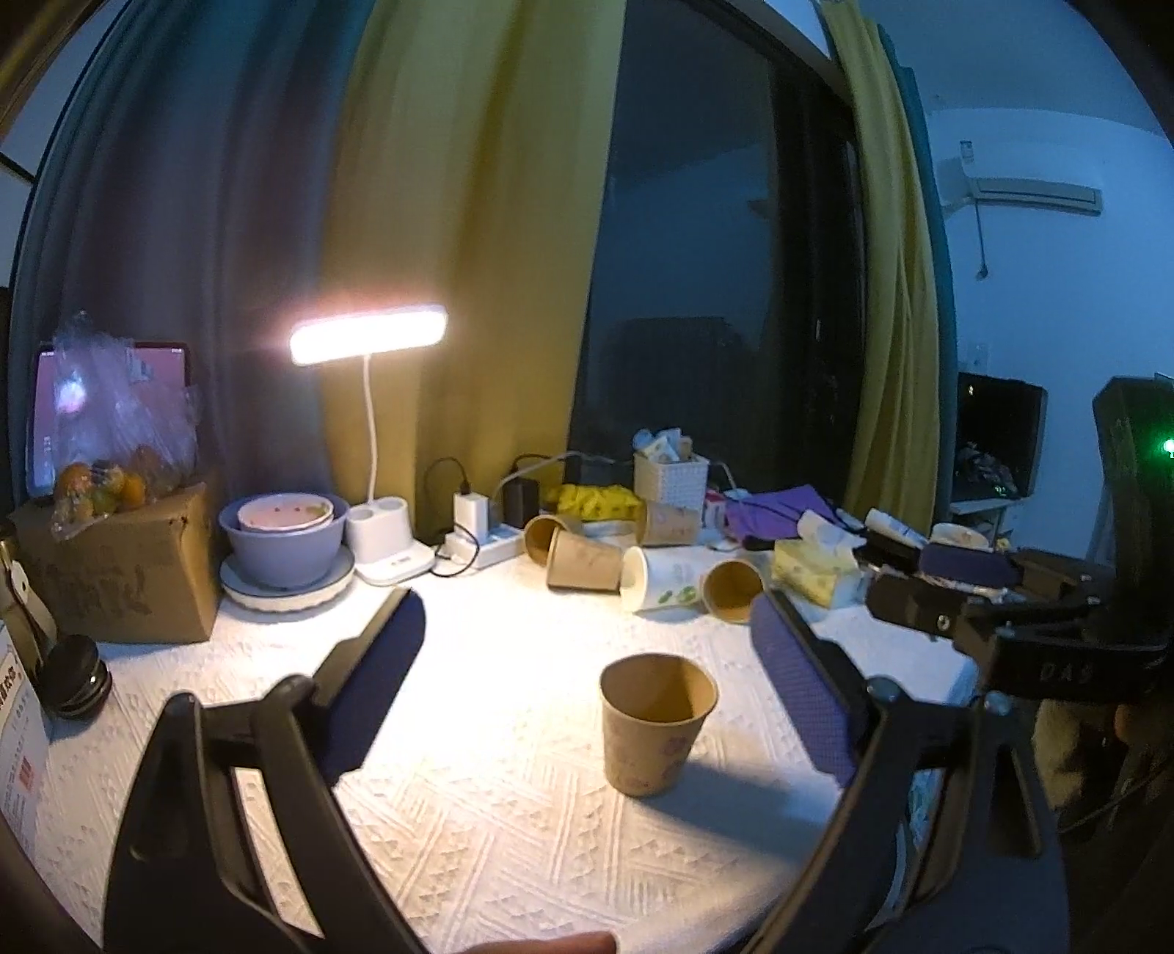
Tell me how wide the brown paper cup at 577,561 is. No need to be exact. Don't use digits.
six centimetres

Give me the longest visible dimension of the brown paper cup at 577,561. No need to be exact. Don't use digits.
eight centimetres

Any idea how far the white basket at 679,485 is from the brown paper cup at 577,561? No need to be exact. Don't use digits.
twenty-seven centimetres

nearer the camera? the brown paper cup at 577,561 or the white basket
the brown paper cup

